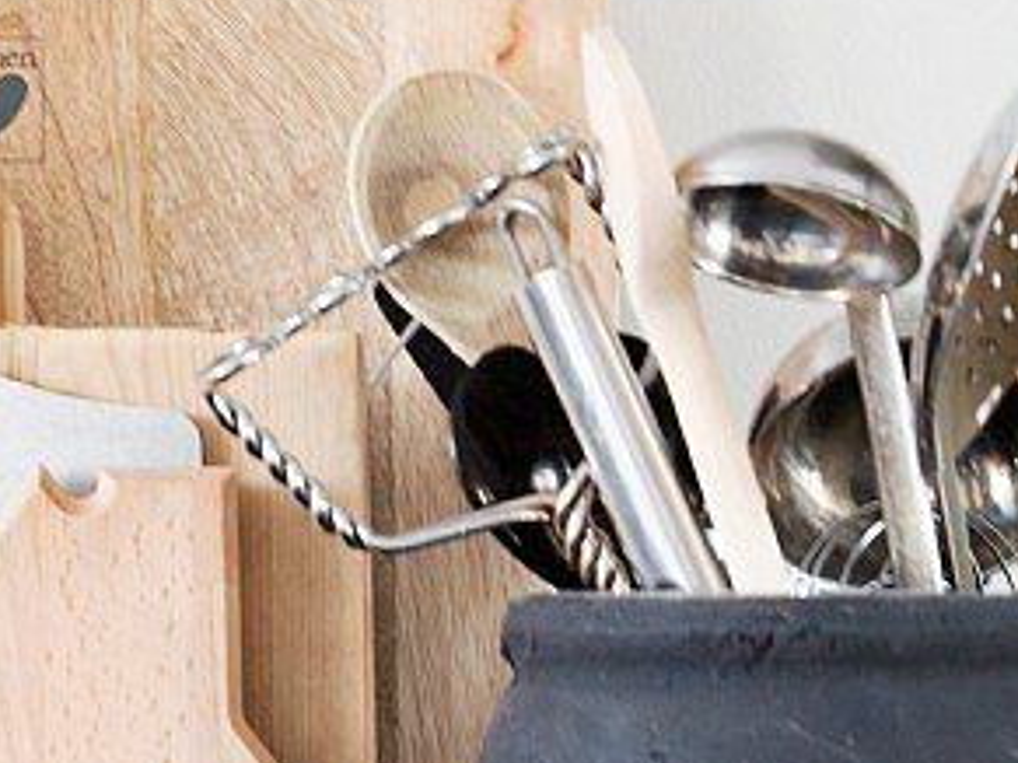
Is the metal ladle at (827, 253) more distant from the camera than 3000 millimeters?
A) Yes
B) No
B
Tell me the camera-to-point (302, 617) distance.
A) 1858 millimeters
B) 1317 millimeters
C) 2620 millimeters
B
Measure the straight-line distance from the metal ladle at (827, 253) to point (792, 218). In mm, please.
11 millimeters
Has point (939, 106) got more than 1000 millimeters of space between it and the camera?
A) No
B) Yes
B
